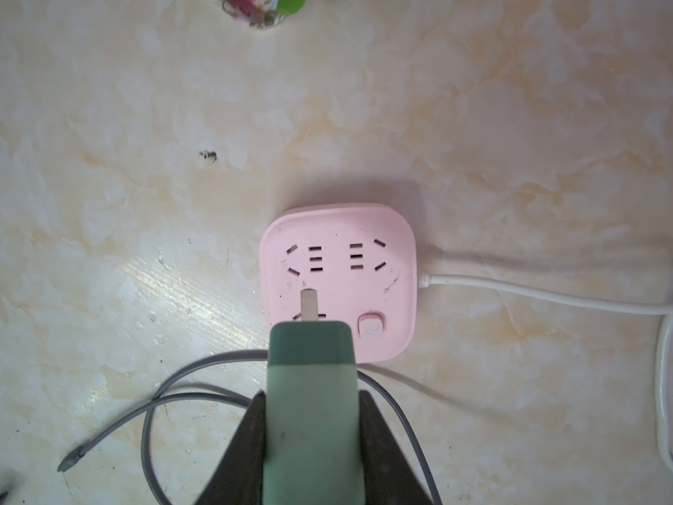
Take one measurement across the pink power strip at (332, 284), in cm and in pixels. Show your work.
Real size ≈ 9.6 cm
Edge pixels: (262, 288), (417, 280)
Size in pixels = √((417 - 262)² + (288 - 280)²) = 155 px
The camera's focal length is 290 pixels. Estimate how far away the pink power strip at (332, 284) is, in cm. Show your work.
Depth = focal length × real size / size in pixels = 290 × 9.6 / 155 = 18.0 cm
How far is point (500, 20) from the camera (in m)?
0.17
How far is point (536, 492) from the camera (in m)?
0.24
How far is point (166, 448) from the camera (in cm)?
25.1
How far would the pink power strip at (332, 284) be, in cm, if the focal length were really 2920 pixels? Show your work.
Depth = focal length × real size / size in pixels = 2920 × 9.6 / 155 = 180.9 cm
